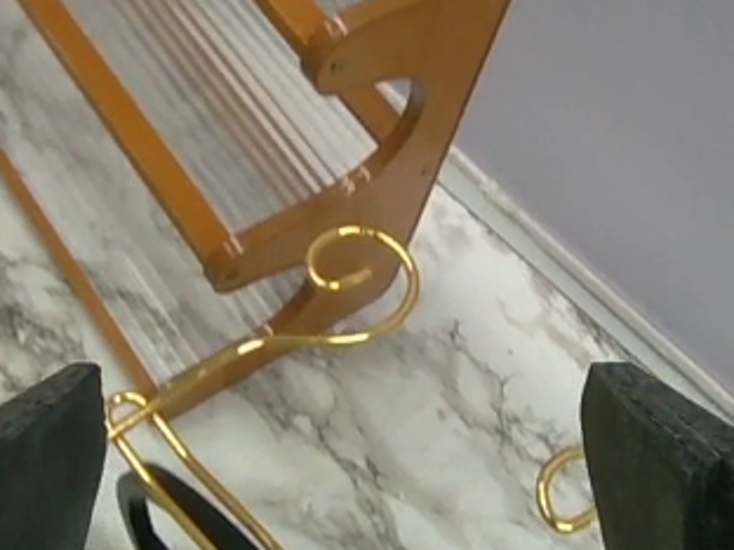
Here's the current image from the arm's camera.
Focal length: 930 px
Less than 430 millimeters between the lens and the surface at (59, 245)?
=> No
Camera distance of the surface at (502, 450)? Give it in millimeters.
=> Approx. 614 millimeters
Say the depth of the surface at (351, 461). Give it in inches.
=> Approx. 23.3 inches
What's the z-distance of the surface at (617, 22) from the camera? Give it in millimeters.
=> Approx. 559 millimeters
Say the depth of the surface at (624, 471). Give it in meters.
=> Approx. 0.126 meters
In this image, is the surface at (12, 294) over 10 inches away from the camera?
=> Yes
